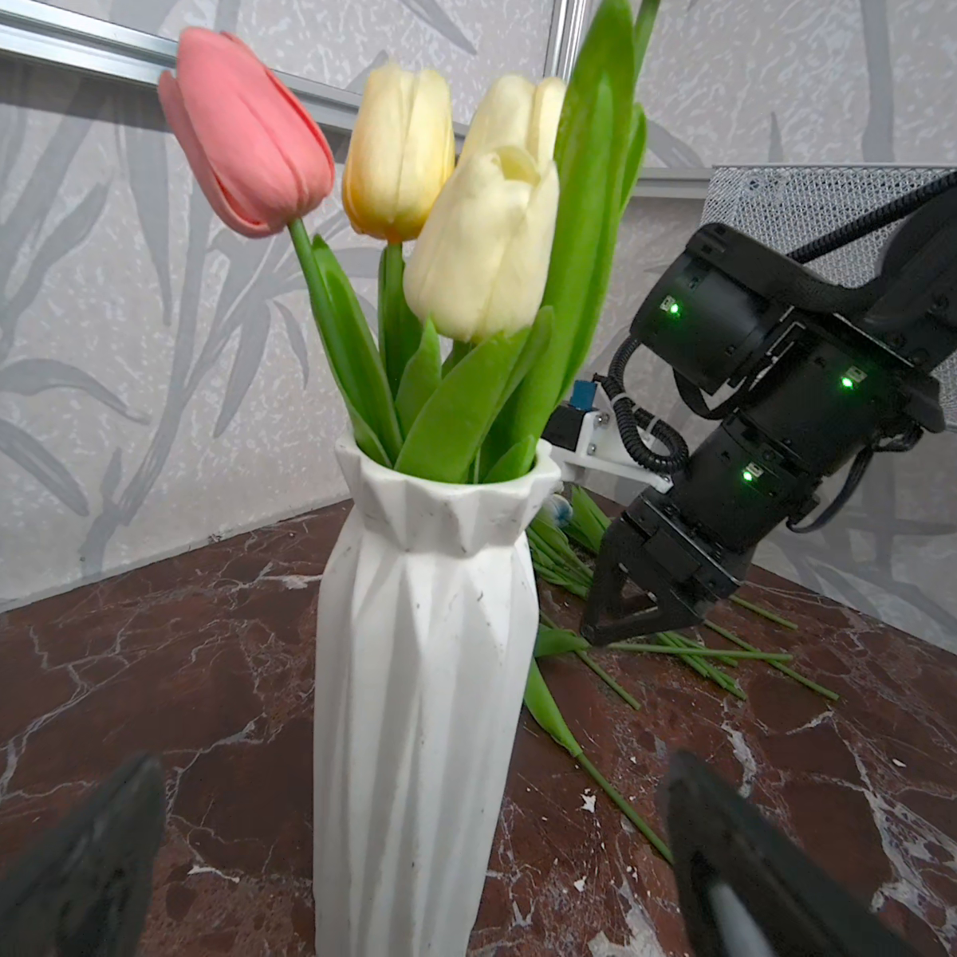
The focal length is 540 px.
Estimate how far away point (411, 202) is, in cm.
15.3
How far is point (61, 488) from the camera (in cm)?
47.9
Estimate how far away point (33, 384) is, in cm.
44.0
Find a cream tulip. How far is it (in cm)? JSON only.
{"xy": [401, 157], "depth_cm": 15.0}
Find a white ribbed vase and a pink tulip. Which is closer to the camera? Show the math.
White ribbed vase: pixel (427, 592), depth ~ 15.5 cm
Pink tulip: pixel (252, 141), depth ~ 13.0 cm
Depths: 13.0 < 15.5
Answer: pink tulip
